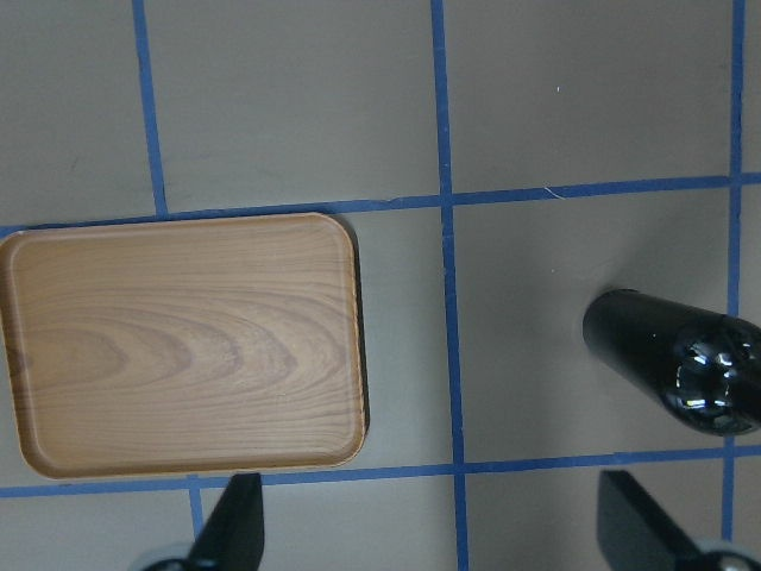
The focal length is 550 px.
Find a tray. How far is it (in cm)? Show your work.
Location: (192, 345)
Opposite edges: (7, 357), (357, 337)
Size in pixels = √((357 - 7)² + (357 - 337)²) = 351 px
Actual size ≈ 31.1 cm
Distance from the camera = focal length · actual size / size in pixels = 550 · 31.1 / 351 = 48.7 cm
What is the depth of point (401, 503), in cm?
50.5
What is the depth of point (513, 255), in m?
0.47
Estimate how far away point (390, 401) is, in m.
0.49
